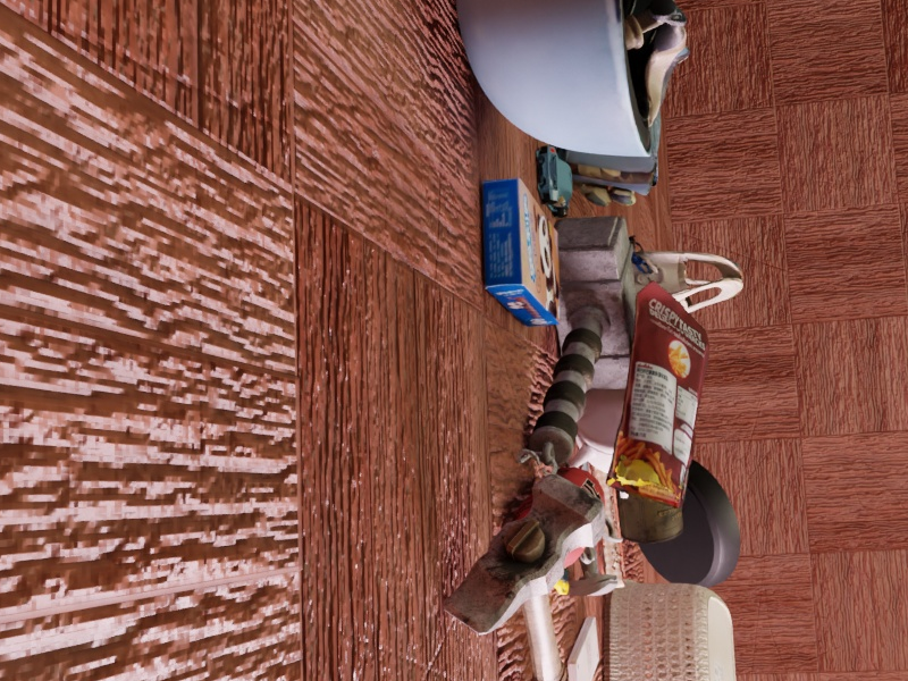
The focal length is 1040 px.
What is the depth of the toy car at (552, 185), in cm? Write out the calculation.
Edge pixels: (553, 147), (556, 216)
Physical span parallel to the image plane ≈ 7.3 cm
Apparent span = √((556 - 553)² + (216 - 147)²) = 69 px
Depth = focal length · physical span / apparent span = 1040 · 7.3 / 69 = 110.0 cm
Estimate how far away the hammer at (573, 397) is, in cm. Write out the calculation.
Edge pixels: (604, 216), (570, 466)
Physical span parallel to the image plane ≈ 24.1 cm
Apparent span = √((604 - 570)² + (466 - 216)²) = 252 px
Depth = focal length · physical span / apparent span = 1040 · 24.1 / 252 = 99.5 cm
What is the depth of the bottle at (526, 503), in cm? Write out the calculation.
Edge pixels: (531, 494), (603, 564)
Physical span parallel to the image plane ≈ 8.3 cm
Apparent span = √((603 - 531)² + (564 - 494)²) = 100 px
Depth = focal length · physical span / apparent span = 1040 · 8.3 / 100 = 86.3 cm
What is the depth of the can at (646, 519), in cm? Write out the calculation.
Edge pixels: (618, 516), (683, 516)
Physical span parallel to the image plane ≈ 9.1 cm
Apparent span = 683 - 618 = 65 px
Depth = focal length · physical span / apparent span = 1040 · 9.1 / 65 = 145.6 cm
